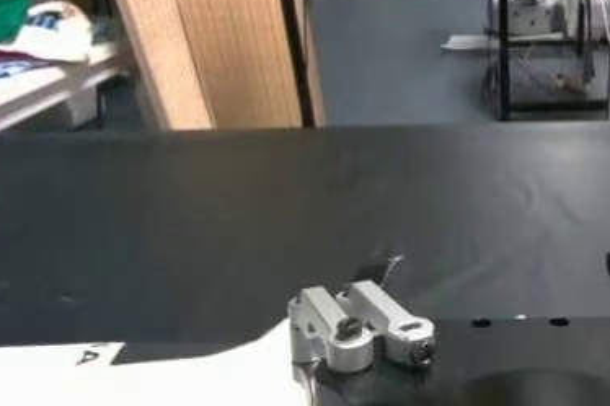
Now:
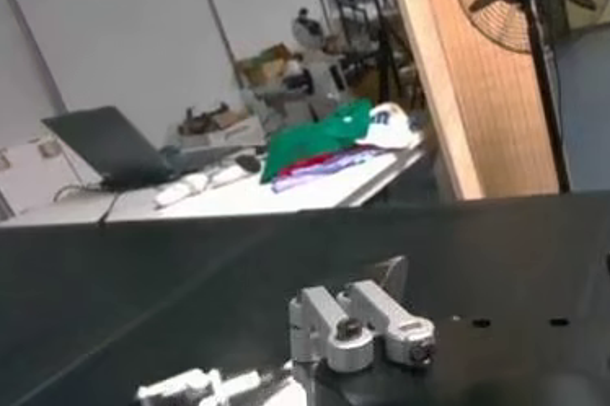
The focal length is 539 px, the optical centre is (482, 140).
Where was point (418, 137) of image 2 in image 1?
[105, 51]
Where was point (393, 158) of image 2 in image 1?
[59, 74]
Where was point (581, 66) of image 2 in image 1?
out of view
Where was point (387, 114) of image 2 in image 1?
[57, 17]
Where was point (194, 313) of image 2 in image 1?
out of view
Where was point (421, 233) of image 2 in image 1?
[48, 173]
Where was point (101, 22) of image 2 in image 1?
out of view
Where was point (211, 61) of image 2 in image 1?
out of view
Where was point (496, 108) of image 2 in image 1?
[238, 29]
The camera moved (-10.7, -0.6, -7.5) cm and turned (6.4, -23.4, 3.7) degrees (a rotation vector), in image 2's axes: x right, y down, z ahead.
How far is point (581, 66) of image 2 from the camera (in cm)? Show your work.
Match in image 1: out of view, so can't triangulate
Estimated depth: about 550.6 cm
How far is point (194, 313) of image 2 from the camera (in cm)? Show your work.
Match in image 1: out of view, so can't triangulate
Estimated depth: about 70.4 cm
